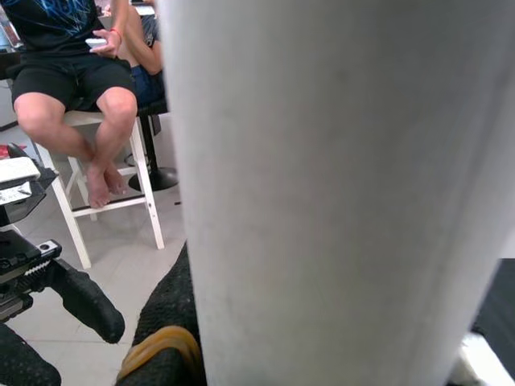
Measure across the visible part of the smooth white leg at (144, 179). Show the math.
Actual span ≈ 45.5 cm
Edges: (134, 127), (158, 249)
Span in pixels = √((158 − 134)² + (249 − 127)²) = 124 px
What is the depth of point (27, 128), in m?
0.90
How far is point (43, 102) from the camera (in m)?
0.92
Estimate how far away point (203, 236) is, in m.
0.06
